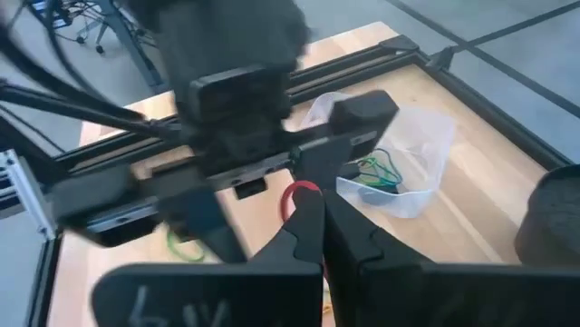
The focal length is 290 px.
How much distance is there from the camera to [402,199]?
0.381 metres

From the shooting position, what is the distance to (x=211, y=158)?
0.521 feet

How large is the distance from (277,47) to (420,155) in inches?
15.87

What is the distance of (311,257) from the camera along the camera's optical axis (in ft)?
0.205

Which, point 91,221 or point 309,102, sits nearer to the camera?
point 91,221

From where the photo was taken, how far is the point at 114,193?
0.438 feet

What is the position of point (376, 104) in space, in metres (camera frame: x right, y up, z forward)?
(0.051, 0.033, 0.169)

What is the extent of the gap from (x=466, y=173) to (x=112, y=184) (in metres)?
0.455

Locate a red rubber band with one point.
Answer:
(302, 184)

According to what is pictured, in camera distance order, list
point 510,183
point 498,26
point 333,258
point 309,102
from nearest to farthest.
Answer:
point 333,258 < point 510,183 < point 309,102 < point 498,26

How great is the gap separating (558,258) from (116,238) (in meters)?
0.382

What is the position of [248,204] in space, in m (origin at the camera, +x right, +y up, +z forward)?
(-0.061, -0.065, 0.451)

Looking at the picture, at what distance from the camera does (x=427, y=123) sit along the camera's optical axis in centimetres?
48.9

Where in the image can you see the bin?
(399, 159)

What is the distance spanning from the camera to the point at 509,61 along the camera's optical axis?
1.987 metres

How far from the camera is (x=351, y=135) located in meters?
0.176

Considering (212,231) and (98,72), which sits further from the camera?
(98,72)

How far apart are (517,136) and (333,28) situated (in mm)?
2526

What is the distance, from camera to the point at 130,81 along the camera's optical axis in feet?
7.638
